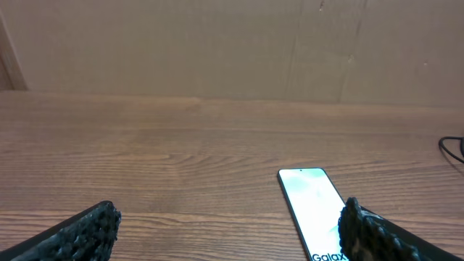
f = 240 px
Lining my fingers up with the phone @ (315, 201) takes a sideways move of 110 millimetres right.
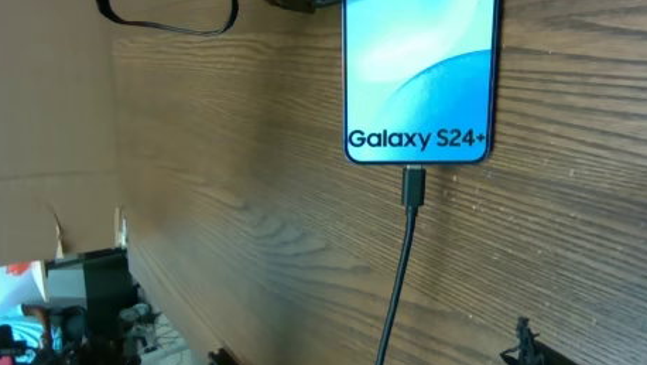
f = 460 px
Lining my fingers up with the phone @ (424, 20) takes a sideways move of 53 millimetres right.
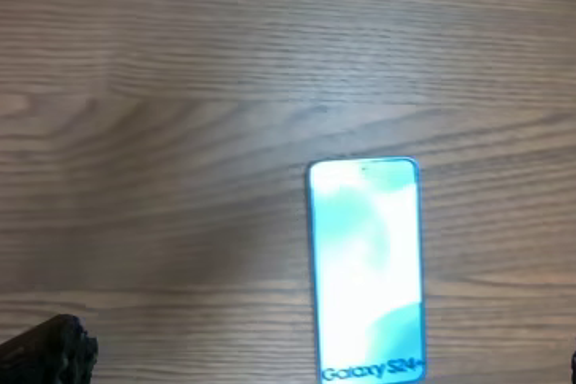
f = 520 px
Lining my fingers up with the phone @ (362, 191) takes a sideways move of 15 millimetres right.
